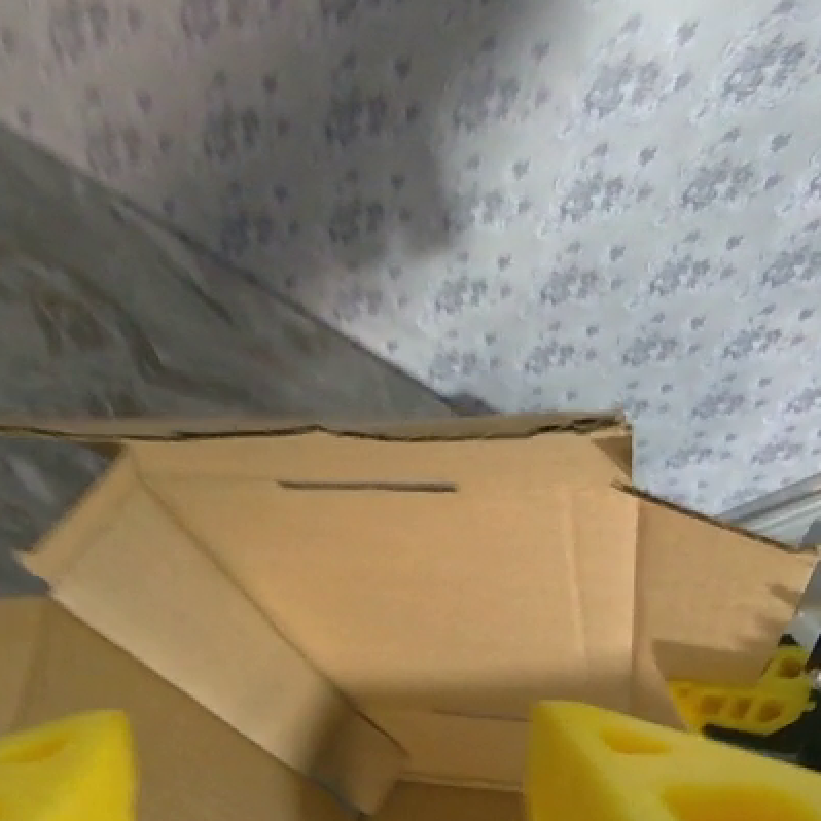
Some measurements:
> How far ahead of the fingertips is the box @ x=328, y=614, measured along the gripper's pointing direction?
Something like 21.6 cm.
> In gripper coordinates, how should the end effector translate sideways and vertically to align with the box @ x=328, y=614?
Move the gripper 0.3 cm right and 14.5 cm down.
